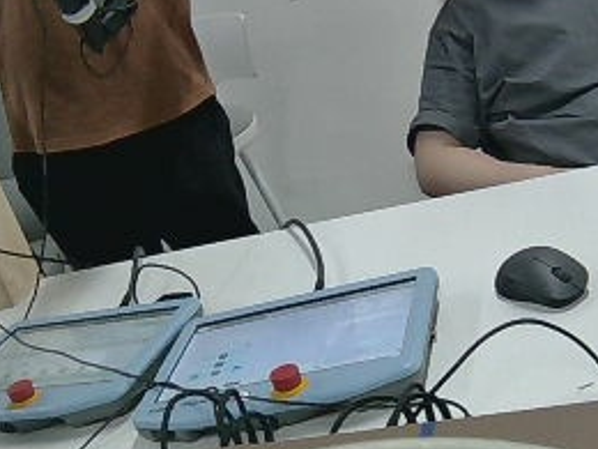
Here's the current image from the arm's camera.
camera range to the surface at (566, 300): 103.1 cm
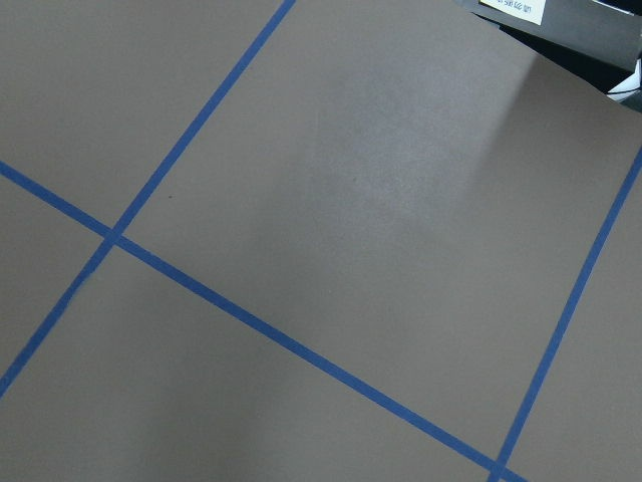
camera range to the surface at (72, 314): 39.4 cm
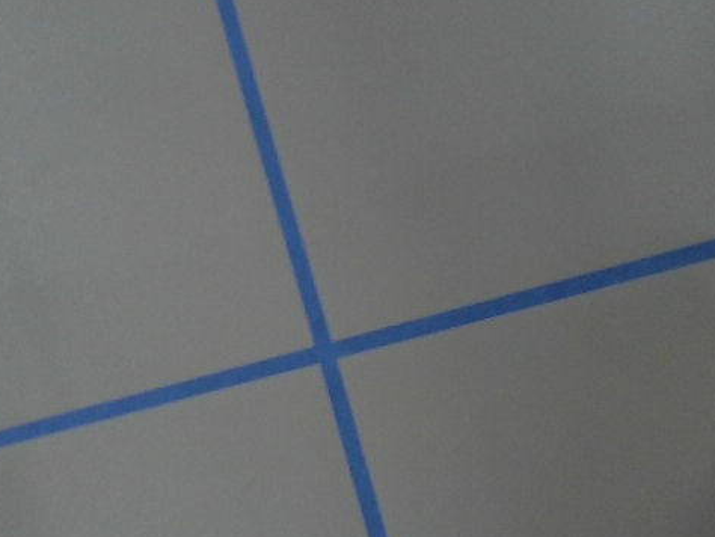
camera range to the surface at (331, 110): 39.8 cm
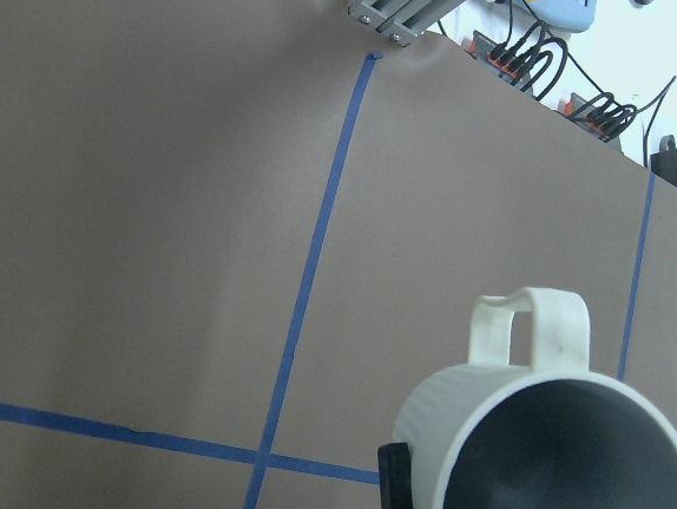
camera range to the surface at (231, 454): 40.4 cm
